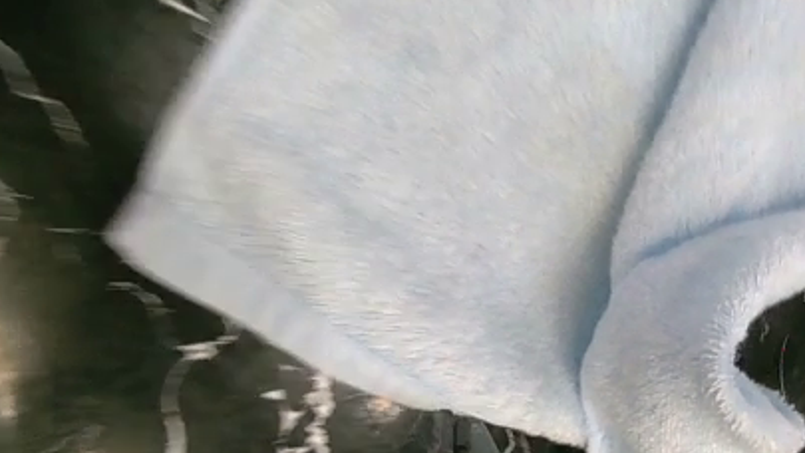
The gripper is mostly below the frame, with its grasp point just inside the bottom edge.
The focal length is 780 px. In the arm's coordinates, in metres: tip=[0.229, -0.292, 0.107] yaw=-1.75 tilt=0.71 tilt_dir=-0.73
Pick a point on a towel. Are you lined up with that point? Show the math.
Towel: pixel (523, 122)
Going straight down, the gripper lands at: (338, 331)
Error right in the image ≈ 0.057 m
Error up in the image ≈ 0.059 m
Image right, in the arm's axes = (cos(yaw), sin(yaw)) = (cos(-1.75), sin(-1.75)) = (-0.178, -0.984)
Image up, in the arm's axes = (-sin(yaw), cos(yaw)) = (0.984, -0.178)
Move = error right × image right + error up × image up = 0.057 × (-0.178, -0.984) + 0.059 × (0.984, -0.178) = (0.048, -0.067) m
Goal = tip + move = (0.229, -0.292) + (0.048, -0.067) = (0.277, -0.359) m
Length of the move = √(0.048² + (-0.067)²) = 0.082 m
Lined up (within 0.02 m)? 0.082 ≥ 0.02, so no
